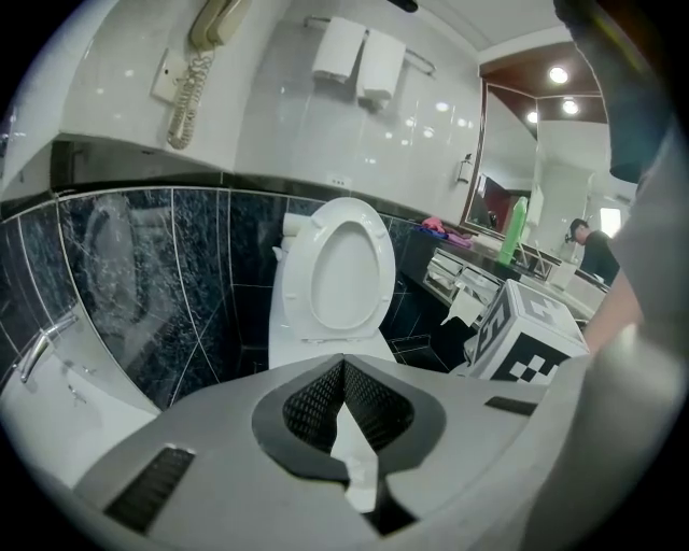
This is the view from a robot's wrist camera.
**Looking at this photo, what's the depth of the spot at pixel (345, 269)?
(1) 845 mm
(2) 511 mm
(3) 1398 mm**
2

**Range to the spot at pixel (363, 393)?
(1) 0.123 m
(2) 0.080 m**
2

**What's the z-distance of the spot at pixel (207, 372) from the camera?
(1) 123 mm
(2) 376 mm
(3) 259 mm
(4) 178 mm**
2

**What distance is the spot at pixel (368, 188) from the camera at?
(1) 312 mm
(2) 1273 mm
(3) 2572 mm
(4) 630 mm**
4

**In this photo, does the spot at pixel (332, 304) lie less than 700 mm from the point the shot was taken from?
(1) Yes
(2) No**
1

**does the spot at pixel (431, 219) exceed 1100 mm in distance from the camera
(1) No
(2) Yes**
1

